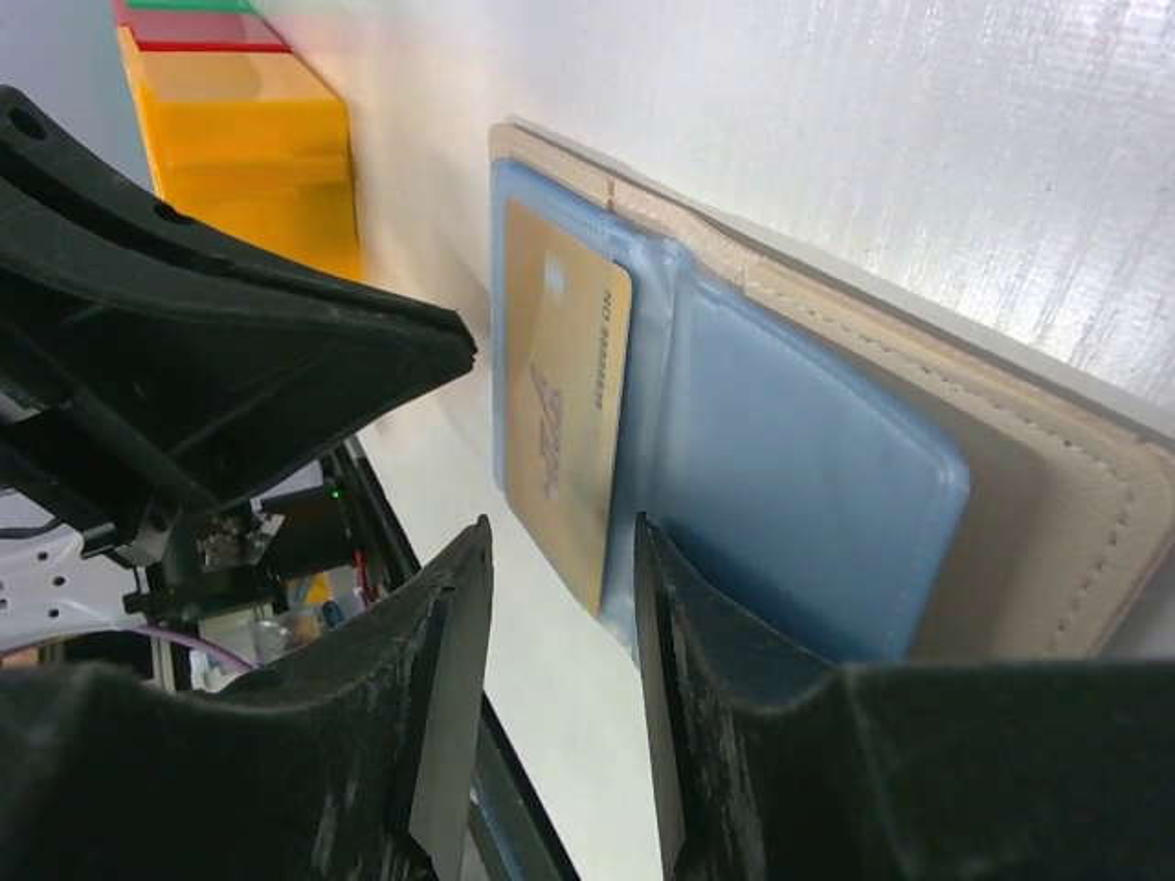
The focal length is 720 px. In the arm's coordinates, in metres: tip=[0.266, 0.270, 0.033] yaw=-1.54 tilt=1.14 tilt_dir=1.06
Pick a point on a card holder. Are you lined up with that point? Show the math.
Card holder: pixel (810, 494)
Spot straight below the gripper: (610, 526)
Offset right in the picture ~ 0.051 m
Offset up in the picture ~ 0.028 m
Picture right, in the arm's axes = (cos(yaw), sin(yaw)) = (cos(-1.54), sin(-1.54)) = (0.031, -1.000)
Picture up, in the arm's axes = (-sin(yaw), cos(yaw)) = (1.000, 0.031)
Move = offset right * picture right + offset up * picture up = 0.051 * (0.031, -1.000) + 0.028 * (1.000, 0.031) = (0.030, -0.050) m
New position = tip + move = (0.266, 0.270) + (0.030, -0.050) = (0.296, 0.220) m
Distance to move = sqrt(0.030**2 + (-0.050)**2) = 0.058 m
Lined up (within 0.02 m)? 0.058 >= 0.02, so no
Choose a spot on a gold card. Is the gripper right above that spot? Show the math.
Gold card: pixel (570, 298)
Spot straight below the gripper: (610, 526)
Offset right in the picture ~ -0.015 m
Offset up in the picture ~ 0.046 m
Picture right, in the arm's axes = (cos(yaw), sin(yaw)) = (cos(-1.54), sin(-1.54)) = (0.031, -1.000)
Picture up, in the arm's axes = (-sin(yaw), cos(yaw)) = (1.000, 0.031)
Move = offset right * picture right + offset up * picture up = -0.015 * (0.031, -1.000) + 0.046 * (1.000, 0.031) = (0.046, 0.016) m
New position = tip + move = (0.266, 0.270) + (0.046, 0.016) = (0.312, 0.286) m
Distance to move = sqrt(0.046**2 + 0.016**2) = 0.049 m
Lined up (within 0.02 m)? 0.049 >= 0.02, so no
